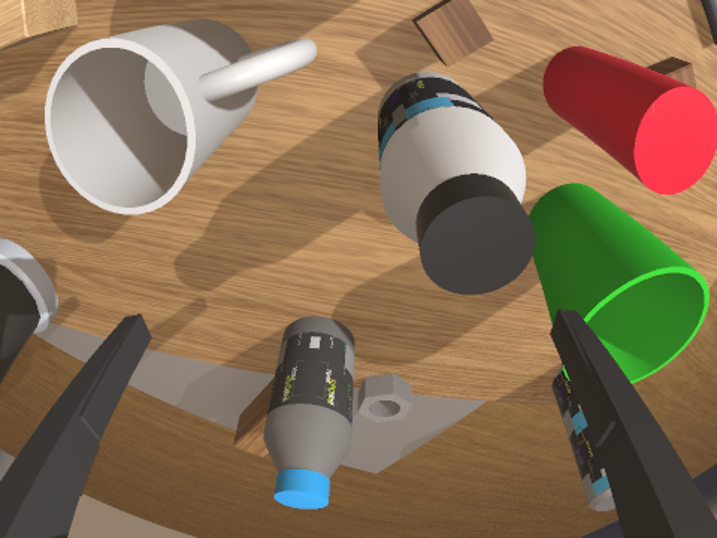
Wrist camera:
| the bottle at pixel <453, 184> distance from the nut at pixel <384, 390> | 23 centimetres. |
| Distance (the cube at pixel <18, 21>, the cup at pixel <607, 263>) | 28 centimetres. |
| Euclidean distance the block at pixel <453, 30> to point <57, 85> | 15 centimetres. |
